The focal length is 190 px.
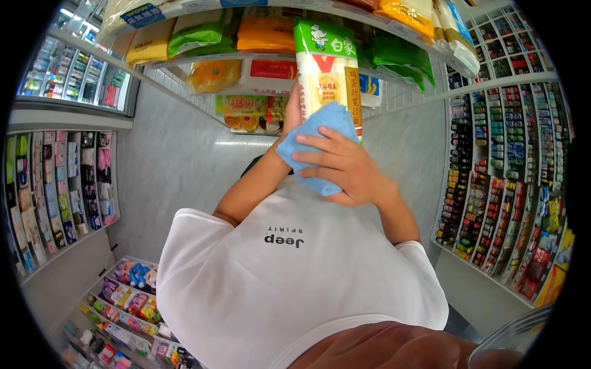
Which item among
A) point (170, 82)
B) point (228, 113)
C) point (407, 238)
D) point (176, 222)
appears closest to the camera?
point (176, 222)

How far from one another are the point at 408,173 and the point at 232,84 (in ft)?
5.732

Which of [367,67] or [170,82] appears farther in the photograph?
[170,82]

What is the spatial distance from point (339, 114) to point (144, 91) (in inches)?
73.91

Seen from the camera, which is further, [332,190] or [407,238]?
[407,238]

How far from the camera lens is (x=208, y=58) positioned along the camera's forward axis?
312 mm

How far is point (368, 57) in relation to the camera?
0.319m

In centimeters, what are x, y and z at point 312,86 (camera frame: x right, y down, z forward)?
(3.3, -14.8, 25.0)

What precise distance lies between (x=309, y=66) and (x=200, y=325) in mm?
345

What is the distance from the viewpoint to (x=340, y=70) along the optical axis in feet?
0.858

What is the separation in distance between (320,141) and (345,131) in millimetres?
47

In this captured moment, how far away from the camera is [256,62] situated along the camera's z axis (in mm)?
526

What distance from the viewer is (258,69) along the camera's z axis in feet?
1.742

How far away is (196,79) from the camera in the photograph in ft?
1.691

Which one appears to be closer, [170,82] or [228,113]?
[170,82]

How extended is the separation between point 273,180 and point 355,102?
211 mm

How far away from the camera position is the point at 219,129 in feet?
4.668

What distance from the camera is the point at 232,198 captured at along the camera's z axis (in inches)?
14.77

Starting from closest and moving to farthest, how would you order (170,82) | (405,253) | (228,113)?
(405,253) → (170,82) → (228,113)

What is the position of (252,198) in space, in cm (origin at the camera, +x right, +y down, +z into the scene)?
(-7.4, 2.3, 36.4)

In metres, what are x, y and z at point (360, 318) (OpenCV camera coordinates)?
(0.073, 0.138, 0.152)

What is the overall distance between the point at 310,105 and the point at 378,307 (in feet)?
0.933

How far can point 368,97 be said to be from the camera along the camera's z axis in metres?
0.559
